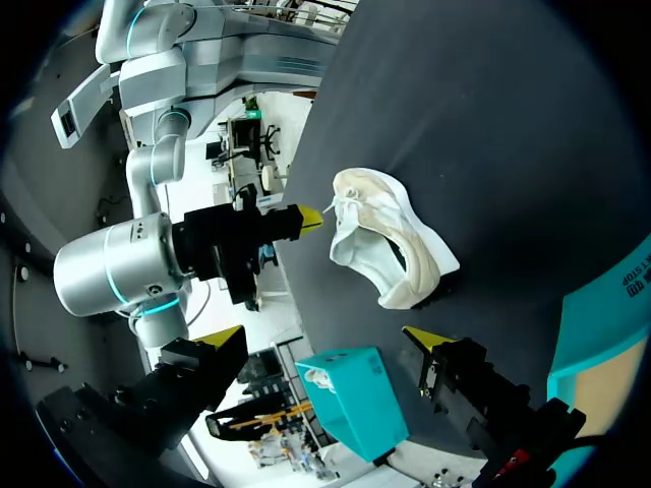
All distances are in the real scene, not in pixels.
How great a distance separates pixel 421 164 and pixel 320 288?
1.749 ft

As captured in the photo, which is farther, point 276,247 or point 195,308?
point 195,308

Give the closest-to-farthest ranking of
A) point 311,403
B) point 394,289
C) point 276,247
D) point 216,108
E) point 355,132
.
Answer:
point 394,289, point 355,132, point 216,108, point 311,403, point 276,247

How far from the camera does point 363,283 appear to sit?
0.488 m

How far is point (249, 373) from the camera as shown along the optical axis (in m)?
2.308

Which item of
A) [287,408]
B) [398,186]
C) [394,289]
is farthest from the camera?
[287,408]

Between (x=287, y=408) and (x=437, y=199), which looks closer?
(x=437, y=199)

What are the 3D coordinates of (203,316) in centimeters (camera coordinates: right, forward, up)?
(-177.8, 273.4, -100.1)

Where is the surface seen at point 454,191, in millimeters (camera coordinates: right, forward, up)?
(178, 247, 79)

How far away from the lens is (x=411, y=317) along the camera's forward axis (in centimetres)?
36.3

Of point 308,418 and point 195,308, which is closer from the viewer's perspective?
point 308,418

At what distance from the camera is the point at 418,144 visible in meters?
0.279

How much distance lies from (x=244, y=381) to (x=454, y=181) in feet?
9.668

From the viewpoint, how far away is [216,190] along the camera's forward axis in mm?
3667

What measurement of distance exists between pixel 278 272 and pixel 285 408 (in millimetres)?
1989

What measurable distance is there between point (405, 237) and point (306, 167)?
47.2 centimetres

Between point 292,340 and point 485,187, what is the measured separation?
10.343 feet

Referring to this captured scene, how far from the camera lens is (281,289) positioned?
10.428 ft

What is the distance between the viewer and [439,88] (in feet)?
0.685

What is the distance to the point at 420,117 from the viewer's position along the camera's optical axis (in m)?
0.258

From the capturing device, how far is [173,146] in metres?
0.440

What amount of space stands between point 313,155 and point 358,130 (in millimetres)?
218

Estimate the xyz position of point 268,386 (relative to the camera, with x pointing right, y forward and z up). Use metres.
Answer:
(-0.705, 2.261, -1.743)
